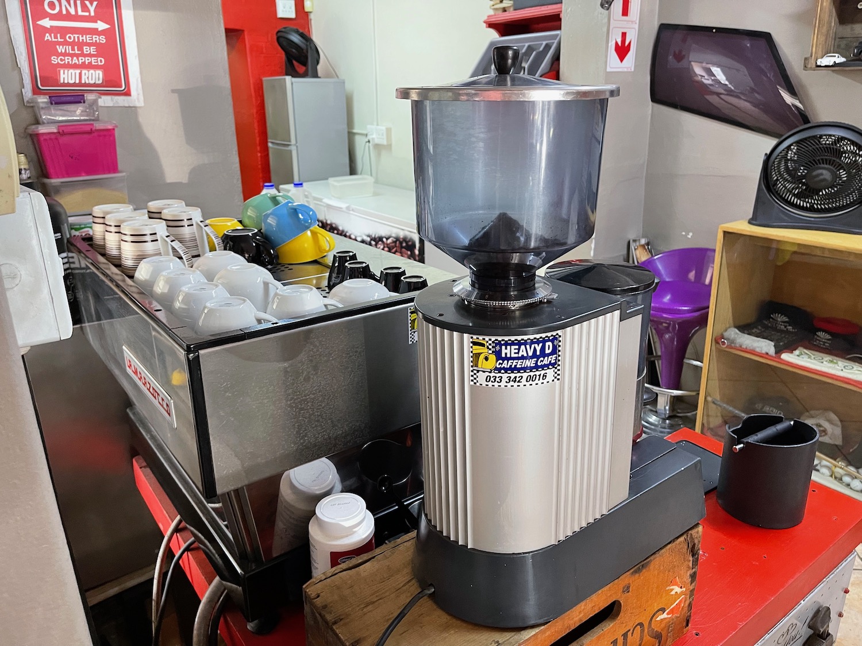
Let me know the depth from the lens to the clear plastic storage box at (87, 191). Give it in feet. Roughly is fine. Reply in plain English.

The clear plastic storage box at (87, 191) appears at a camera distance of 7 feet.

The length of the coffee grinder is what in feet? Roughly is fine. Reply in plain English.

The maximum extent of the coffee grinder is roughly 2 feet.

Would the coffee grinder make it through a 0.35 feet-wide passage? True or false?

False

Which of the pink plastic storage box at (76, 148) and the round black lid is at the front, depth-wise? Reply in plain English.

The nearer to the camera, of the pink plastic storage box at (76, 148) and the round black lid, is the round black lid.

